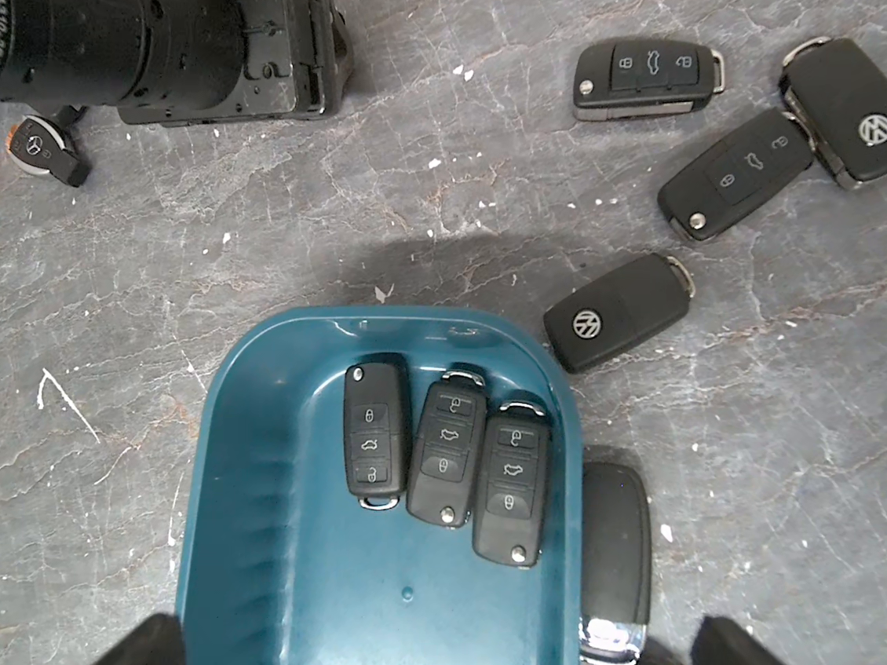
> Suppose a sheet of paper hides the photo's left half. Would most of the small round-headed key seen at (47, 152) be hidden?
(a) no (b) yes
b
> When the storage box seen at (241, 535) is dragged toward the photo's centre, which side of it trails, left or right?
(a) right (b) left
b
